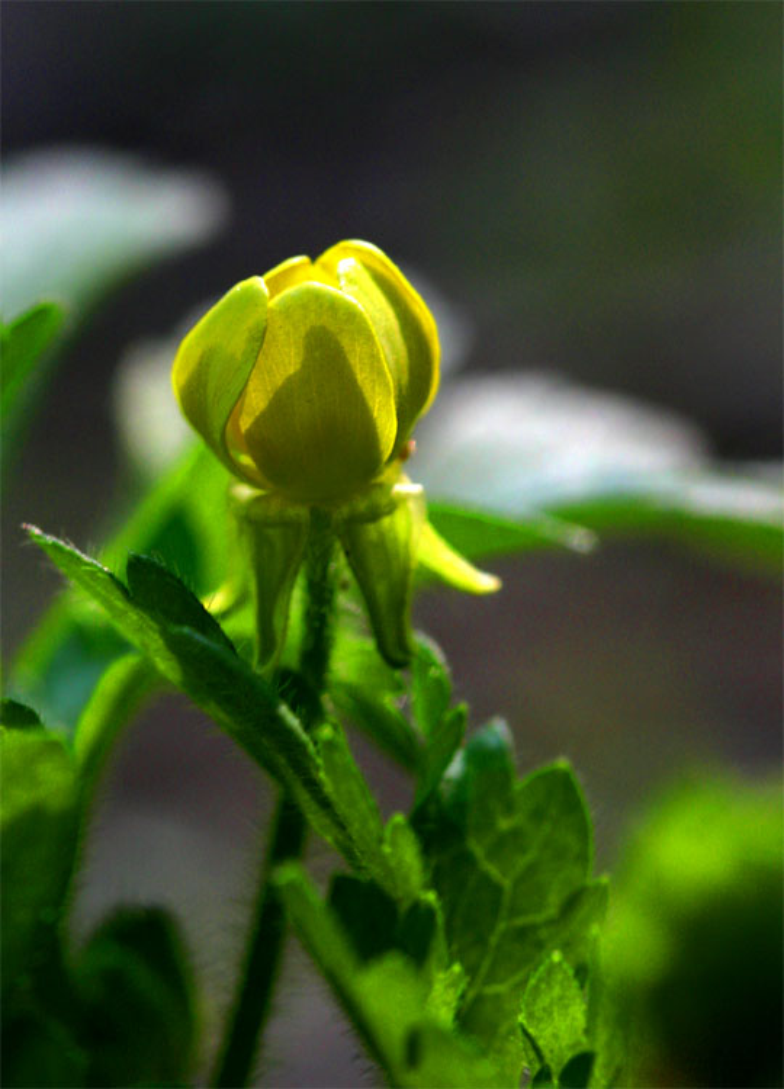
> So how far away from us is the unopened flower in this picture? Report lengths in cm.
8.2
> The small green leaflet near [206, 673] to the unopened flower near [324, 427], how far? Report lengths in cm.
1.2
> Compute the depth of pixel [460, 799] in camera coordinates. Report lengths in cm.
9.0
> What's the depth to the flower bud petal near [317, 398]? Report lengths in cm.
8.2
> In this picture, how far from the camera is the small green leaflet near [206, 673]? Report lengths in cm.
7.6
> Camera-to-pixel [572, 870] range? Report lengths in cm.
8.8
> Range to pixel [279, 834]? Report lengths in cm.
9.1
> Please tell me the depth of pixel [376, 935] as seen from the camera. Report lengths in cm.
8.1
